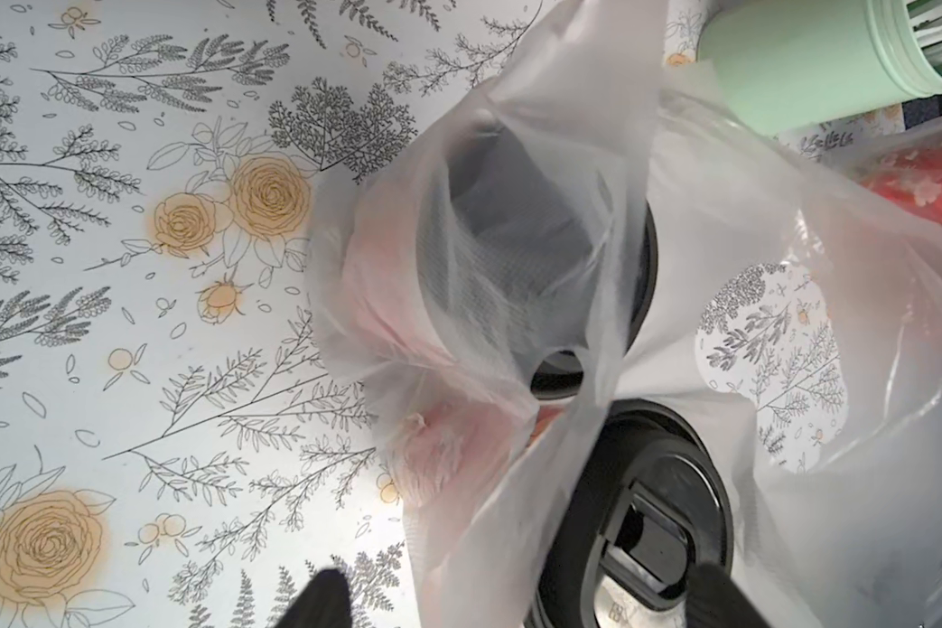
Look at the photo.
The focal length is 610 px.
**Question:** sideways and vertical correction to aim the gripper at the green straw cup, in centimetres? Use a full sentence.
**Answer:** Relative to where the gripper currently aims, the green straw cup lies 20.1 cm to the right and 1.4 cm up.

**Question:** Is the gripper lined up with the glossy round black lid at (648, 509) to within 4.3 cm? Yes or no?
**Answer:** no

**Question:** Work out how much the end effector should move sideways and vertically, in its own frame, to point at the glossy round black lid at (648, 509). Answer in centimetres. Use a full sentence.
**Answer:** The sideways and vertical offset from the gripper's axis to the glossy round black lid at (648, 509) is 4.5 cm to the right and 7.1 cm down.

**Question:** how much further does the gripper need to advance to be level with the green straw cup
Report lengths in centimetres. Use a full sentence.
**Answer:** The approach-axis offset between the TCP and the green straw cup is 35.2 cm.

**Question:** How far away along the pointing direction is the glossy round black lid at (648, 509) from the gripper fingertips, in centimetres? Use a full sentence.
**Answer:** Projected onto the approach axis, the distance from the fingertips to the glossy round black lid at (648, 509) comes to 7.7 cm.

